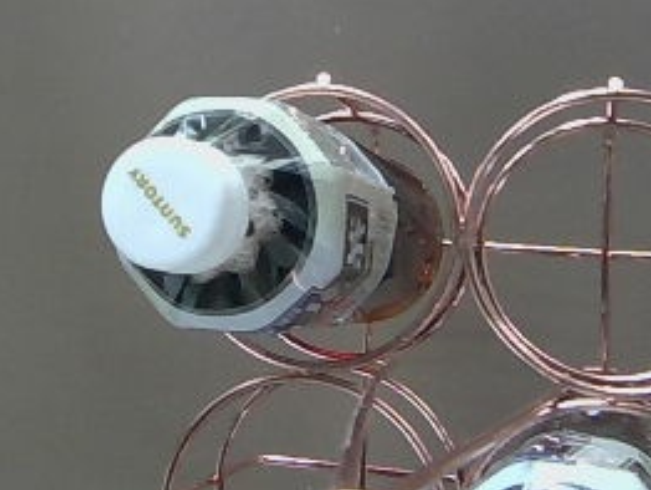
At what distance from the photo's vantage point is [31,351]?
21.66 inches

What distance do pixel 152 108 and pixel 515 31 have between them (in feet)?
0.57

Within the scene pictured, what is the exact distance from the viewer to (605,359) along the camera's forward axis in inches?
20.13

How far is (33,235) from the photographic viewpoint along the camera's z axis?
21.75 inches

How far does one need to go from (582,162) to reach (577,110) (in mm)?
24

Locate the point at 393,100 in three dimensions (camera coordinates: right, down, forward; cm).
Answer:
(3.2, -6.7, 53.5)

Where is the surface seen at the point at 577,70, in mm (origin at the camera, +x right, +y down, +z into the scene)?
(113, -79, 525)

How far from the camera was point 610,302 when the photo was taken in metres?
0.52

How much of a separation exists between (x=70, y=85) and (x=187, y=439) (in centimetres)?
17.7

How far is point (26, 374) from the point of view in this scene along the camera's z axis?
1.804 ft

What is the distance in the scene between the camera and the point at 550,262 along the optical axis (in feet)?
1.72

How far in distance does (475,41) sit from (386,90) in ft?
0.15

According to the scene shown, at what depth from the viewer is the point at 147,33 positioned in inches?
21.65

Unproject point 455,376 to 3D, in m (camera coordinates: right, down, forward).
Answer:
(0.057, 0.057, 0.526)

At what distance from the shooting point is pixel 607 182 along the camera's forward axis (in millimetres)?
518

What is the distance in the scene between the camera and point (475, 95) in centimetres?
53.0
